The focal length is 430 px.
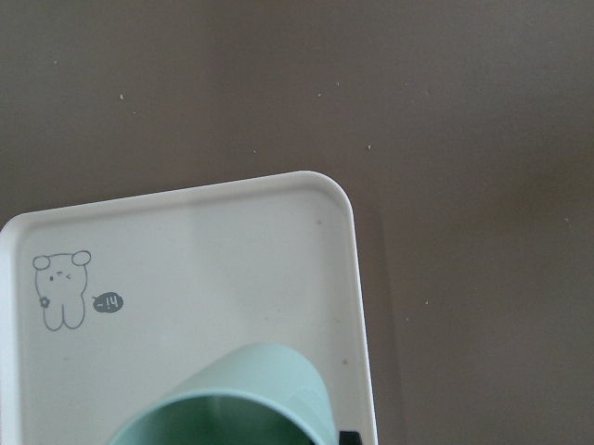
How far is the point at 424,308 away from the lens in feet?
0.909

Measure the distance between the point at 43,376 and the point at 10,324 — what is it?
54 millimetres

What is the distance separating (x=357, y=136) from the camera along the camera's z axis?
0.974ft

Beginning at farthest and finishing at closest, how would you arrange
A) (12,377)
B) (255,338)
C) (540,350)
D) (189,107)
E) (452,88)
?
(12,377) > (189,107) > (255,338) > (452,88) > (540,350)

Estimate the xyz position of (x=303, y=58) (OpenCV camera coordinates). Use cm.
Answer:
(0.4, -11.8, 31.2)

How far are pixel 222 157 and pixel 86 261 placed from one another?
0.143m

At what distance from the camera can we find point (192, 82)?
336 millimetres

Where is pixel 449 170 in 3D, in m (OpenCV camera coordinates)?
(0.098, -0.033, 0.279)

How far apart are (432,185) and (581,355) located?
0.133 m

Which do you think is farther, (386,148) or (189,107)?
(189,107)

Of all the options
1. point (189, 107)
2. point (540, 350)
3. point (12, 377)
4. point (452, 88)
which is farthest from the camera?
point (12, 377)

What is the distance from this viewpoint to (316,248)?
29.8 centimetres

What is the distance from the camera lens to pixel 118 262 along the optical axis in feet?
1.120

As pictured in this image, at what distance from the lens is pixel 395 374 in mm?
279

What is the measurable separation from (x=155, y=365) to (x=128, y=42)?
0.262m

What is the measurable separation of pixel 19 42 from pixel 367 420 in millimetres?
434

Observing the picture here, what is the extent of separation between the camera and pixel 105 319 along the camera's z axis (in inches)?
13.42

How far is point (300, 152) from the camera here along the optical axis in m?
0.308

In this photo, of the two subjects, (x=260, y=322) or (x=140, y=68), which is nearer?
(x=260, y=322)

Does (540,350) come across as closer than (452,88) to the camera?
Yes

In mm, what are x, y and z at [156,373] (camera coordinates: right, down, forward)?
(-107, 115, 325)

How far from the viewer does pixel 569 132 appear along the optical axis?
261mm

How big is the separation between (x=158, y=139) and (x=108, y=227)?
3.23 inches
